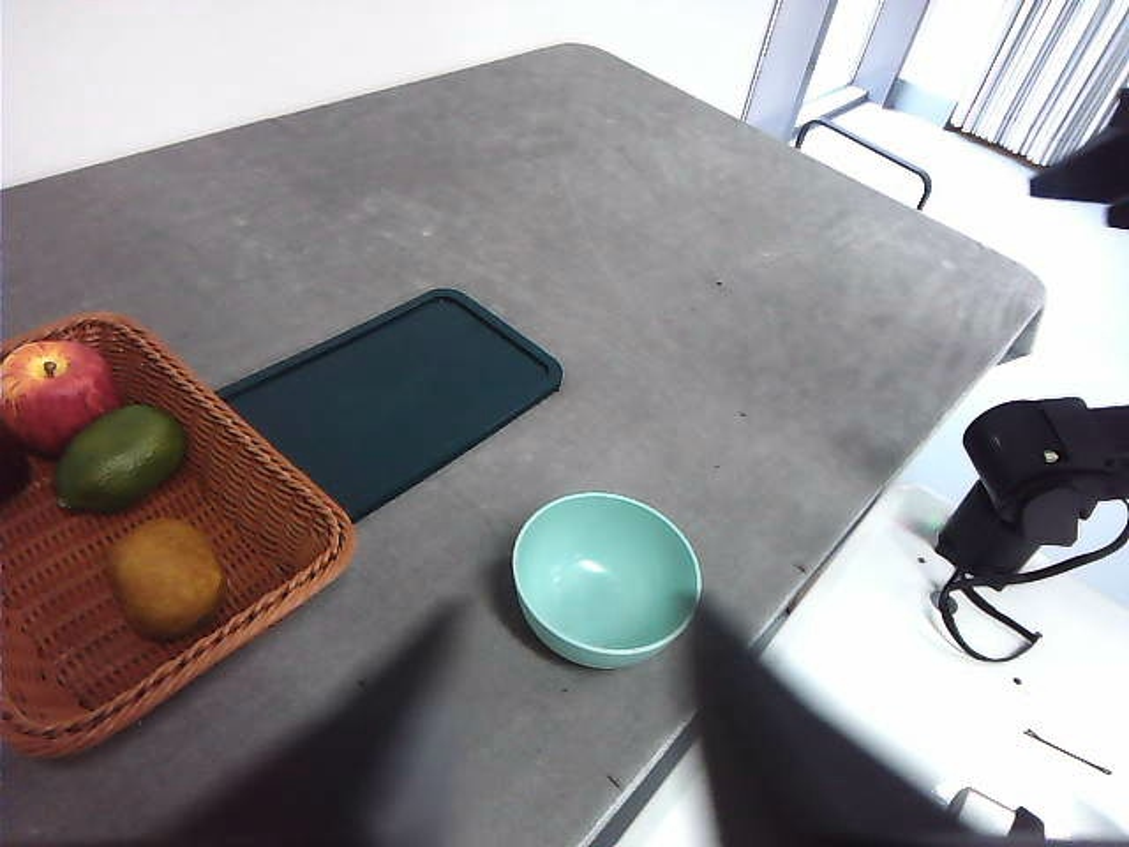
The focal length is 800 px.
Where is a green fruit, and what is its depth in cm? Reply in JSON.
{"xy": [131, 449], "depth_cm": 50.1}
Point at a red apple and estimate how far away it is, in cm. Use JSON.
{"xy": [57, 383], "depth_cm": 50.3}
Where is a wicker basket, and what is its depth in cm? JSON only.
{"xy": [83, 678], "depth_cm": 44.5}
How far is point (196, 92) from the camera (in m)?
0.859
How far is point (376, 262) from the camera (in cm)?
77.8
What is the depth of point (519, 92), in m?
1.101
